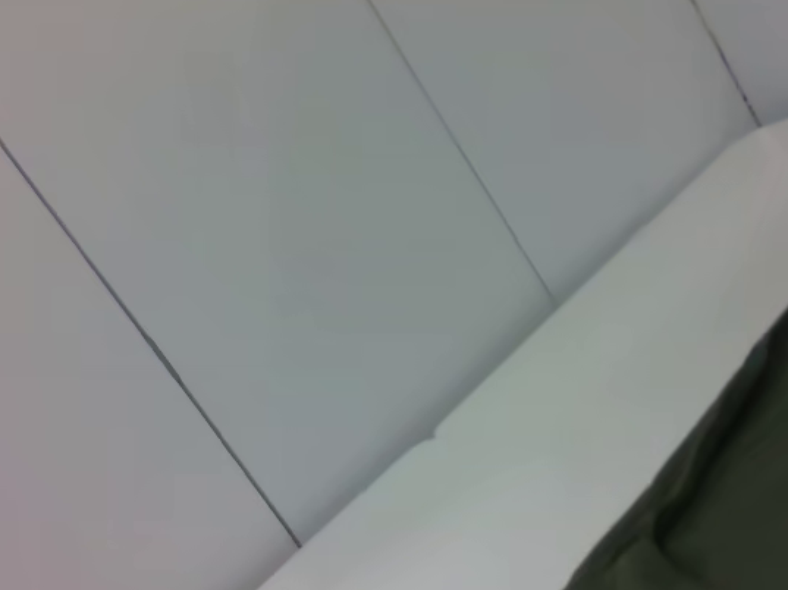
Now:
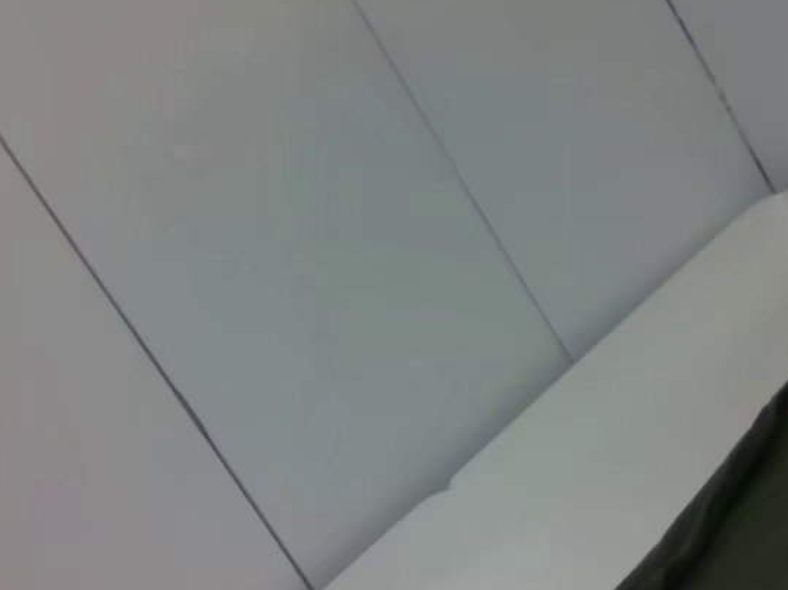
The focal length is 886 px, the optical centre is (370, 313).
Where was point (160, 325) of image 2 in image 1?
[132, 277]
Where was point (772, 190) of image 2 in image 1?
[758, 123]
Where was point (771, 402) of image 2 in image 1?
[762, 339]
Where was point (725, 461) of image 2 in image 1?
[716, 400]
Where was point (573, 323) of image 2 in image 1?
[557, 266]
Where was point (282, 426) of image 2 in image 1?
[262, 378]
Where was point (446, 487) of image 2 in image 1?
[432, 436]
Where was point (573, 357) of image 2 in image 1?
[557, 300]
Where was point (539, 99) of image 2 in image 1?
[519, 33]
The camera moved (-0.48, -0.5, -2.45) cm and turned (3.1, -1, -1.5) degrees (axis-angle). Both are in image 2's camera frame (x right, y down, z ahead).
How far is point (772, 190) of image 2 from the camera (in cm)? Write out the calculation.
Same point in image 1: (758, 123)
Lens distortion: small
With the camera's turn undone = (758, 123) rotated by (-3.1, 1, 1.5) degrees = (777, 182)
Parallax in y = 182 − 190 = -8 px, too small to triangulate
Estimated depth ≈ 115.3 cm
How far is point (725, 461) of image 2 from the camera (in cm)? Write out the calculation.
Same point in image 1: (716, 400)
Lens distortion: small
With the camera's turn undone = (716, 400) rotated by (-3.1, 1, 1.5) degrees = (733, 459)
Parallax in x = 733 − 725 = 8 px, too small to triangulate
Estimated depth ≈ 59.2 cm
